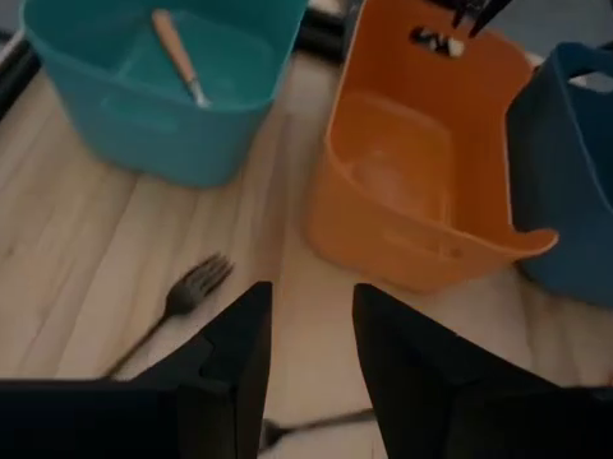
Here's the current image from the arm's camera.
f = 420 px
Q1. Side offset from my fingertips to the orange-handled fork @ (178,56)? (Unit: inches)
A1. left by 5

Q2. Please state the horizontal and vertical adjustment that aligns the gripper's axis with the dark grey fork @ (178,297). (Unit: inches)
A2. left by 4, down by 4

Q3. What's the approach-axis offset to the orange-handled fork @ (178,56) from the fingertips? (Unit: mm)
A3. 388

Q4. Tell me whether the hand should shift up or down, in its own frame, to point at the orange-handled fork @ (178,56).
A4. up

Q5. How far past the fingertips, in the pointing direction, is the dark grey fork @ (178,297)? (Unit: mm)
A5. 182

